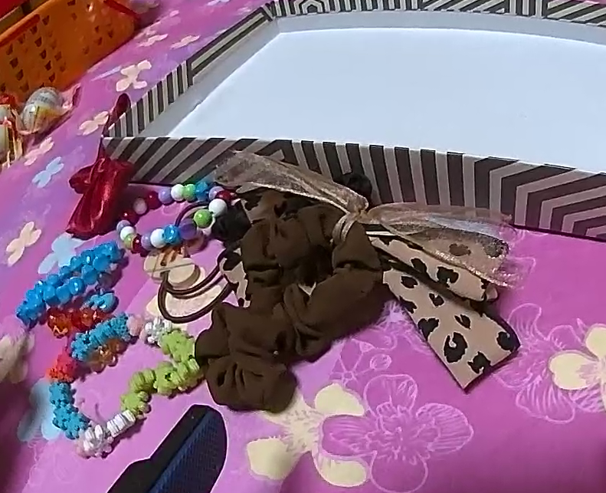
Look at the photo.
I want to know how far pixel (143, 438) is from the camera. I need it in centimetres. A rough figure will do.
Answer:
Around 17 cm.
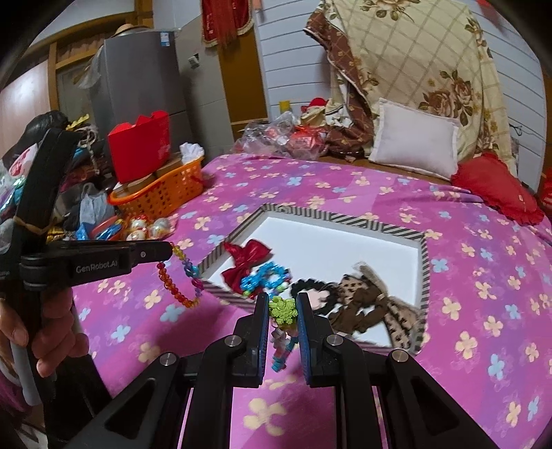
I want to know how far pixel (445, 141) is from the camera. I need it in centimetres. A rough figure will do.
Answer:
Around 63 cm.
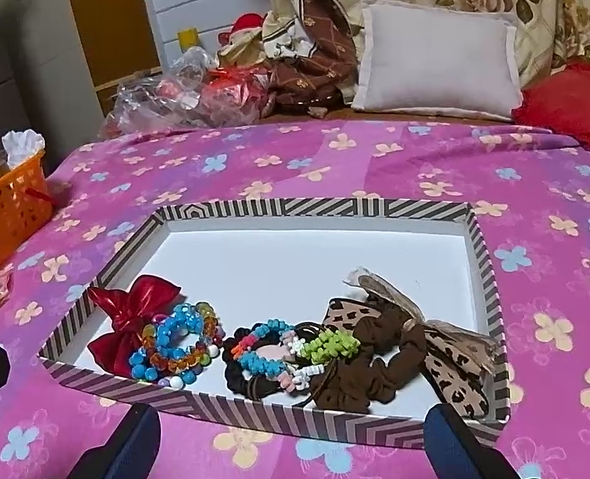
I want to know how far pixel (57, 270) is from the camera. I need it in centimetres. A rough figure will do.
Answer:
Around 42 cm.
